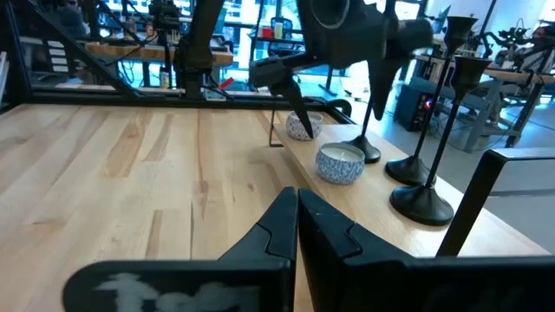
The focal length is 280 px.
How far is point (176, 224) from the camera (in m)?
0.328
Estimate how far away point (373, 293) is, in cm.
4.4
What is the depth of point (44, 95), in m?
0.631
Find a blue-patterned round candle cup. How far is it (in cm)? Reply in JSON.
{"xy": [340, 159], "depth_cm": 36.6}
